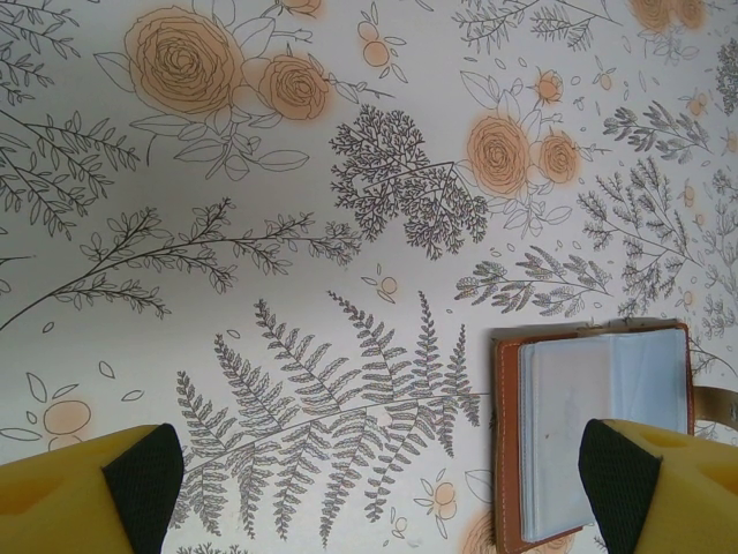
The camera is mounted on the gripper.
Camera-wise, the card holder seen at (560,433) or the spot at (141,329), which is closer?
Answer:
The spot at (141,329)
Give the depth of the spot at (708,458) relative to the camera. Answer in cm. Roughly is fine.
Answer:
7 centimetres
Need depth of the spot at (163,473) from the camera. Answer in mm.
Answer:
87 millimetres
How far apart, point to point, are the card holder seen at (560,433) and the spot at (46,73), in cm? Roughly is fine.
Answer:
26 centimetres
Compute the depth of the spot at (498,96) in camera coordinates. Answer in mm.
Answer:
228 millimetres
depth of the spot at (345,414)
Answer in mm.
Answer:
186 millimetres
